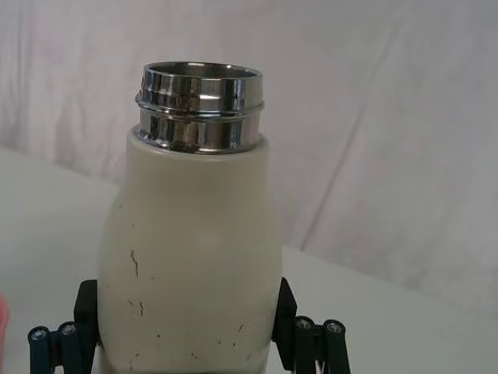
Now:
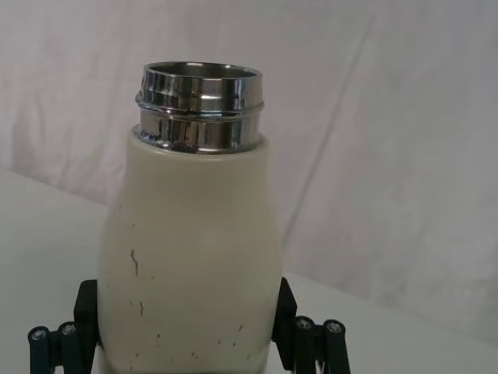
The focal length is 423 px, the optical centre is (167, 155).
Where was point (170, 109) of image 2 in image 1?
moved
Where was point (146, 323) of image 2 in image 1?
moved
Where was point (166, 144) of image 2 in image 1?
moved
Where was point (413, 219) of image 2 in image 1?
[433, 208]
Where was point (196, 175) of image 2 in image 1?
moved
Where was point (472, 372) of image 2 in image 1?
[486, 346]
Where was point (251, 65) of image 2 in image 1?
[280, 66]
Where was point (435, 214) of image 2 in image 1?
[455, 203]
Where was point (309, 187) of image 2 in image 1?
[335, 178]
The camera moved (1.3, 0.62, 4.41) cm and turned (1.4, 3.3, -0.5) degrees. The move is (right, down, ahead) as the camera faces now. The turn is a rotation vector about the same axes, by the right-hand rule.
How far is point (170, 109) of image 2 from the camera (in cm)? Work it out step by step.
Same point in image 1: it moved, so can't triangulate
Estimated depth ≈ 12.9 cm
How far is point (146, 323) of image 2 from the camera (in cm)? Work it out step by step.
Same point in image 1: it moved, so can't triangulate
Estimated depth ≈ 14.2 cm
